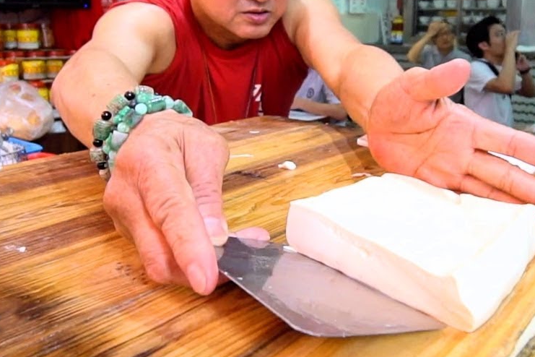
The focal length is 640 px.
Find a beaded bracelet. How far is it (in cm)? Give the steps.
Pixel: (126, 122)
Endpoints: (89, 155), (168, 95)
Size in the image = sqrt((168 - 89)^2 + (155 - 95)^2) = 99 px
Physical size: about 8.7 cm
Distance = focal length * physical size / size in the image = 640 * 8.7 / 99 = 56.2 cm
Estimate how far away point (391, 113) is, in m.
0.647
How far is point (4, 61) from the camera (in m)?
1.769
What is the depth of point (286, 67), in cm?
105.1
